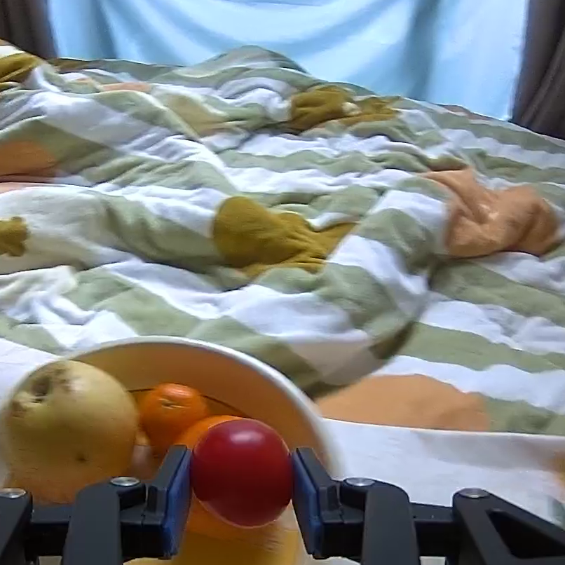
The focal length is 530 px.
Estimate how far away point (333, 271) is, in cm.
54.3
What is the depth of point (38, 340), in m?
0.57
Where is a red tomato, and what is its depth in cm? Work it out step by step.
Location: (240, 465)
Opposite edges: (241, 419), (241, 526)
Size in the image = 526 - 419 = 107 px
Actual size: about 2.8 cm
Depth = focal length * actual size / size in the image = 530 * 2.8 / 107 = 13.9 cm
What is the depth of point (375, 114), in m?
0.90
